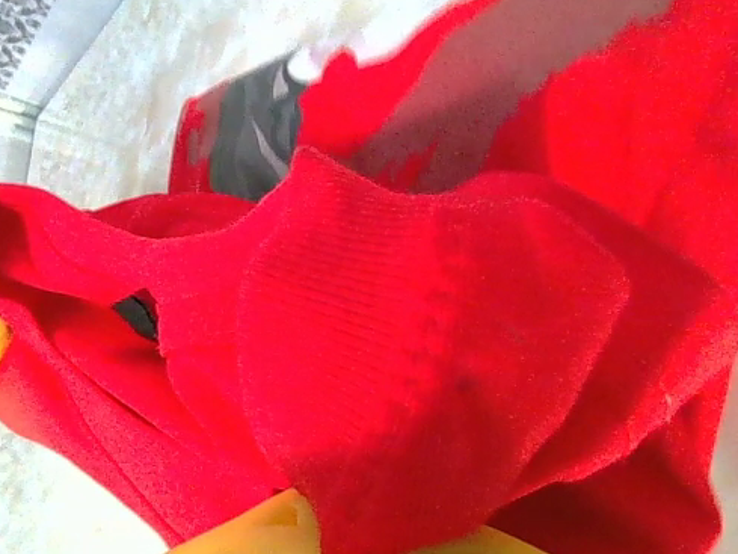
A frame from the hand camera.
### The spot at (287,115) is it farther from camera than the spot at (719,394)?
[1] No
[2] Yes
2

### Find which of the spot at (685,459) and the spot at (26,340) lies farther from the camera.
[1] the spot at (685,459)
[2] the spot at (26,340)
2

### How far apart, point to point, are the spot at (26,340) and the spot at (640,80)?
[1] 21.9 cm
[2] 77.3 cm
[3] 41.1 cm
1

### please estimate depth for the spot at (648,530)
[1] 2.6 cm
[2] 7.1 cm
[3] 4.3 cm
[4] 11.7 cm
4

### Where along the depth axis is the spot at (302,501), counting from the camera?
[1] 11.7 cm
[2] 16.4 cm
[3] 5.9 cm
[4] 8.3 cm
4

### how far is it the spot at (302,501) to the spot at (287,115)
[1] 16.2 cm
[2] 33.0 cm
1

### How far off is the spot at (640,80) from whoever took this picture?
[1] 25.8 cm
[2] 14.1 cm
2

